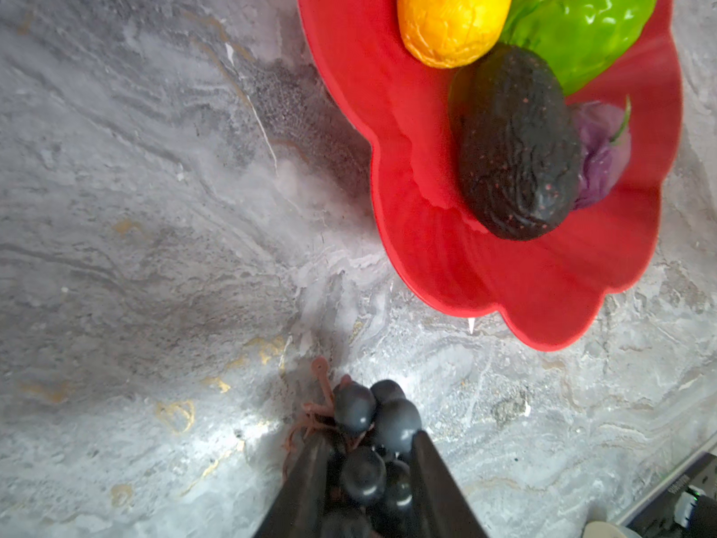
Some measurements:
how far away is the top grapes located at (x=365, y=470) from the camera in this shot It's 10.4 cm away.
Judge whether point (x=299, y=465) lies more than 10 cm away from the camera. No
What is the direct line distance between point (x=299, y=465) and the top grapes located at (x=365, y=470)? It comes to 3.6 cm.
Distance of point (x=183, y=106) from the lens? Roughly 12.7 cm from the viewpoint.
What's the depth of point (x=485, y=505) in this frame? The depth is 21.0 cm.
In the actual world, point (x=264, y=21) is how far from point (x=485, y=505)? Just about 30.3 cm.
